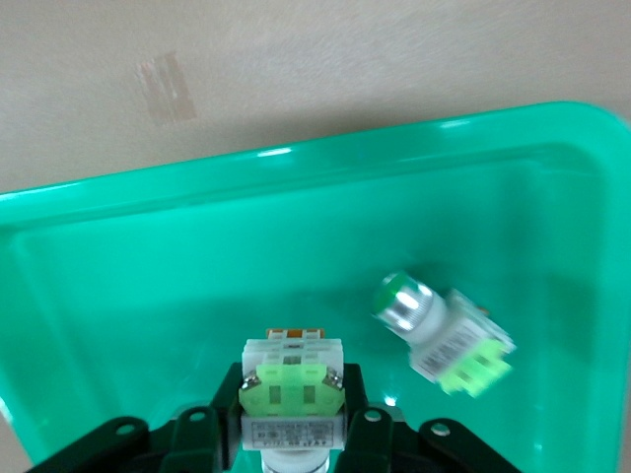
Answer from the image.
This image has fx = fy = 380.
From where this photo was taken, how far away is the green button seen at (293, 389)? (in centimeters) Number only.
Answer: 13.6
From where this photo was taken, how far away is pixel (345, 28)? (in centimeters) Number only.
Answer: 15.6
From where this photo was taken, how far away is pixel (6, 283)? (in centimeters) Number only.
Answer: 20.9
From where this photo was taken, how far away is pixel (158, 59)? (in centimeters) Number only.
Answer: 16.9
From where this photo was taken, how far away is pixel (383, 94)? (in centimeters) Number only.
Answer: 16.4
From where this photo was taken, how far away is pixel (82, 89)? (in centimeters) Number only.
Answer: 17.8
